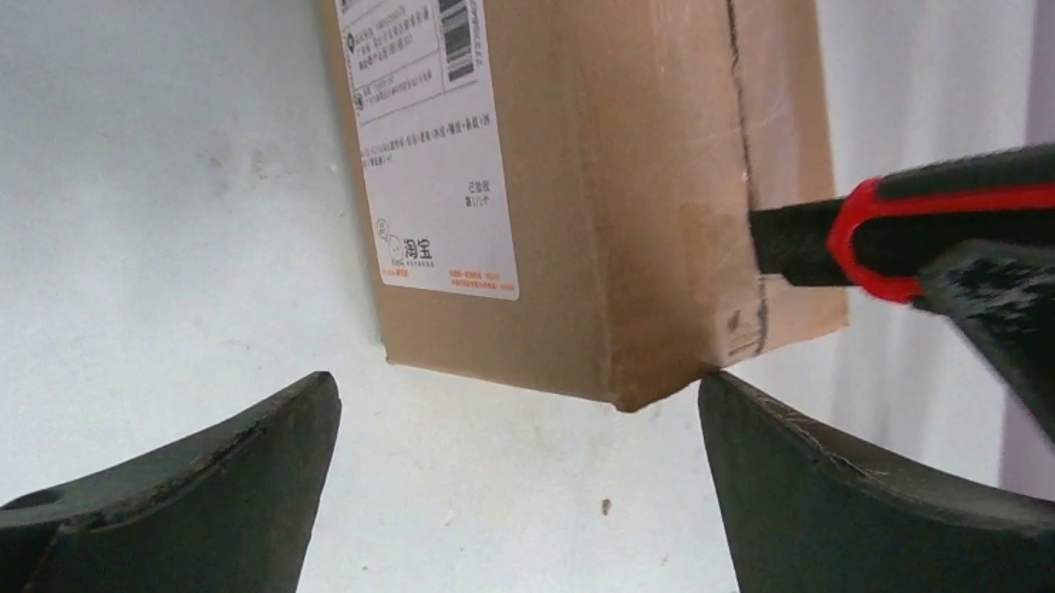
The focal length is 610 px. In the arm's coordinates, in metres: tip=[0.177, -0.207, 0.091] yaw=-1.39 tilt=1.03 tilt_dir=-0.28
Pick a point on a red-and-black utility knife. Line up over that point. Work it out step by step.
Red-and-black utility knife: pixel (1040, 194)
Going straight down, the gripper lands at: (517, 385)
Gap right in the picture ≈ 0.042 m
Gap up in the picture ≈ 0.037 m
Picture right, in the arm's axes = (cos(yaw), sin(yaw)) = (cos(-1.39), sin(-1.39)) = (0.180, -0.984)
Picture up, in the arm's axes = (-sin(yaw), cos(yaw)) = (0.984, 0.180)
Move = gap right × picture right + gap up × picture up = 0.042 × (0.180, -0.984) + 0.037 × (0.984, 0.180) = (0.044, -0.035) m
Goal = tip + move = (0.177, -0.207) + (0.044, -0.035) = (0.221, -0.242) m
Distance to move = √(0.044² + (-0.035)²) = 0.056 m
Lined up before the move (within 0.02 m)? 0.056 ≥ 0.02, so no
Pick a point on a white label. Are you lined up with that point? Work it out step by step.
White label: pixel (411, 19)
Going straight down, the gripper lands at: (517, 385)
Gap right in the picture ≈ -0.020 m
Gap up in the picture ≈ 0.090 m
Picture right, in the arm's axes = (cos(yaw), sin(yaw)) = (cos(-1.39), sin(-1.39)) = (0.180, -0.984)
Picture up, in the arm's axes = (-sin(yaw), cos(yaw)) = (0.984, 0.180)
Move = gap right × picture right + gap up × picture up = -0.020 × (0.180, -0.984) + 0.090 × (0.984, 0.180) = (0.085, 0.036) m
Goal = tip + move = (0.177, -0.207) + (0.085, 0.036) = (0.262, -0.171) m
Distance to move = √(0.085² + 0.036²) = 0.092 m
Lined up (within 0.02 m)? 0.092 ≥ 0.02, so no
